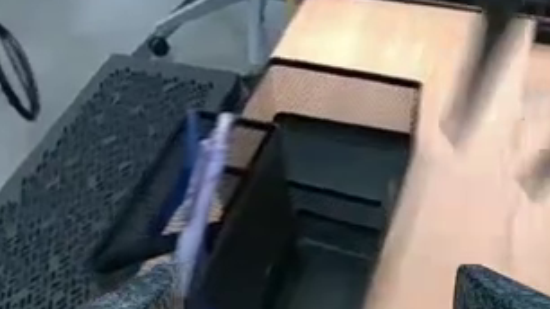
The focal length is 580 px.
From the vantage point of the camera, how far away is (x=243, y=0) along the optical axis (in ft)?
6.29

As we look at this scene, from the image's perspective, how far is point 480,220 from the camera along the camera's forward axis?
35.9cm

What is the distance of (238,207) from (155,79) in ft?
2.34

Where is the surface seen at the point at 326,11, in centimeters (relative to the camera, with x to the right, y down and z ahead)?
(4.5, -12.6, 52.7)

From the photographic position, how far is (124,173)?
81.7 cm

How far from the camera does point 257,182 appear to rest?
0.945 ft

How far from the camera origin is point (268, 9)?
77.39 inches

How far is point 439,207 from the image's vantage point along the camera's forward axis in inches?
14.52

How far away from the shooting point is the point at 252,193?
0.939 feet

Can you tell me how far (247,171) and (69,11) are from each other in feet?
6.93

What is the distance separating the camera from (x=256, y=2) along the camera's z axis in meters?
1.86

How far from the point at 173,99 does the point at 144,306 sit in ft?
2.79

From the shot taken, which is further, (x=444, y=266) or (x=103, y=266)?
(x=444, y=266)

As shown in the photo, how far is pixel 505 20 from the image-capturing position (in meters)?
0.25

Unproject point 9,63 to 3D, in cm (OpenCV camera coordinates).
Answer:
(-81.0, -27.5, 178.4)

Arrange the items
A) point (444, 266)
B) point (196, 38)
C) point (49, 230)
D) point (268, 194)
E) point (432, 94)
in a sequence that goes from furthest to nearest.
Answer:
point (196, 38) > point (49, 230) > point (432, 94) > point (444, 266) > point (268, 194)

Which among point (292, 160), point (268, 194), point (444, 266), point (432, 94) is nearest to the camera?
point (268, 194)

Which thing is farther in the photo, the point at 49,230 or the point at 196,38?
the point at 196,38

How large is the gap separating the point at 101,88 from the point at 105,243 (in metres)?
0.74

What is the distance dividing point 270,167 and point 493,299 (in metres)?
0.21

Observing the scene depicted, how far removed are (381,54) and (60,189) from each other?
52.4 cm

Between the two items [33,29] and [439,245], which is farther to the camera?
[33,29]

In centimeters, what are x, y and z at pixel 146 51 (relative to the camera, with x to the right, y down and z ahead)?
(-43.1, -34.3, 197.0)
